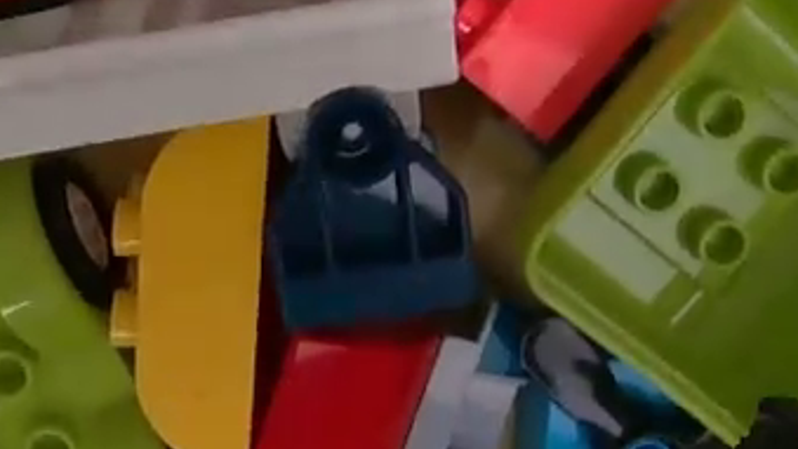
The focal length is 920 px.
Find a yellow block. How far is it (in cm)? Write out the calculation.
Pixel: (194, 222)
Edges: (134, 289), (258, 296)
Apparent size = sqrt((258 - 134)**2 + (296 - 289)**2) = 124 px
True size ~ 2.0 cm
Distance from the camera = focal length * true size / apparent size = 920 * 2.0 / 124 = 14.8 cm
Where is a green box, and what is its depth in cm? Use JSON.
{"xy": [789, 212], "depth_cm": 16.2}
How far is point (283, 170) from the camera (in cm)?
14.8
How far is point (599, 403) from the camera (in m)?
0.17
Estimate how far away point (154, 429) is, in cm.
16.1
